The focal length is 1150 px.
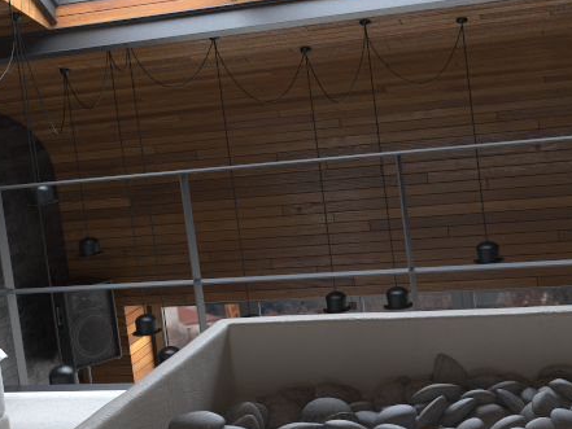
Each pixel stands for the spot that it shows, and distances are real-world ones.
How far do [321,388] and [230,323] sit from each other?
383 millimetres

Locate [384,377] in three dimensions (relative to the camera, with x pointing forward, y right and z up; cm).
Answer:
(338, 28, -47)

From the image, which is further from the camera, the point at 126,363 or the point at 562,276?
the point at 126,363

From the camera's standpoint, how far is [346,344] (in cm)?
340

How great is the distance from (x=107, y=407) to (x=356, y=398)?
2.75 feet

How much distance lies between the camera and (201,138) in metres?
9.66

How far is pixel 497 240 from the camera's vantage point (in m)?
9.14

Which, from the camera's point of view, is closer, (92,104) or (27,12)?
(27,12)

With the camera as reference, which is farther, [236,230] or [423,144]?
[236,230]

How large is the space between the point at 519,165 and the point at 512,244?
0.63 m

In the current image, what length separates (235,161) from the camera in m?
9.68

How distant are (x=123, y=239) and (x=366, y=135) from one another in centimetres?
240

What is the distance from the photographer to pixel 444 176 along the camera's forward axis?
30.1 feet

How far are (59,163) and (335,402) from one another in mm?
7383

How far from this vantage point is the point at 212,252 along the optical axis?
9904 mm

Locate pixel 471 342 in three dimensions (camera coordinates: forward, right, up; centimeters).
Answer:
(328, 52, -36)

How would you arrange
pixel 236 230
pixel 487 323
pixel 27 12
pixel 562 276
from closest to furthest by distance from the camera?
pixel 487 323
pixel 27 12
pixel 562 276
pixel 236 230

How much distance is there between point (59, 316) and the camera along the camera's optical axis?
32.2 ft

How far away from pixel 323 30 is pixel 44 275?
3.76 meters

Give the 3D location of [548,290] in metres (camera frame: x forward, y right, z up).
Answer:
(9.57, 2.15, -0.62)

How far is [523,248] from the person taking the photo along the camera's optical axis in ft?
29.8

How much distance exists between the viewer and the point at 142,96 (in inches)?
355

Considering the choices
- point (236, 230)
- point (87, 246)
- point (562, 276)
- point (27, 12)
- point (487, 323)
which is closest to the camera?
point (487, 323)
